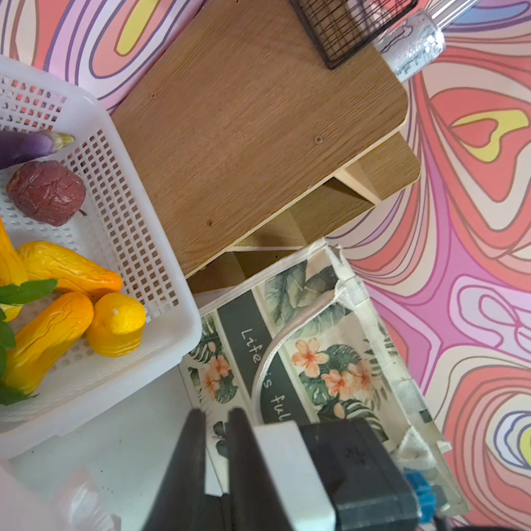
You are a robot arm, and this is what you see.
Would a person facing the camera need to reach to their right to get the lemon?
yes
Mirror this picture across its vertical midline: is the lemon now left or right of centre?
right
